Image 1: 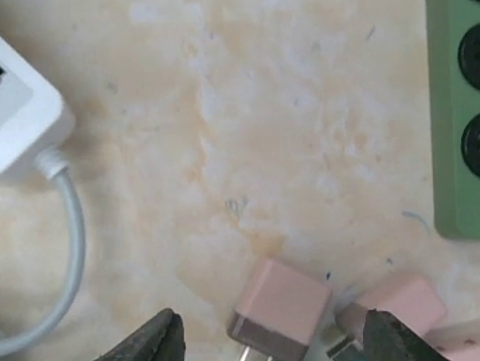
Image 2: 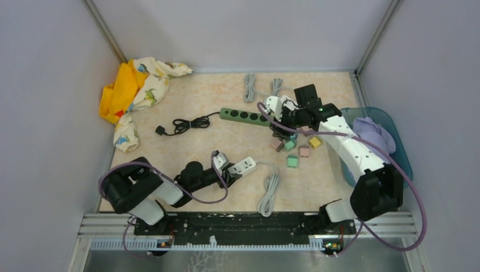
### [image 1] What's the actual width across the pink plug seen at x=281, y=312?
around 4 centimetres

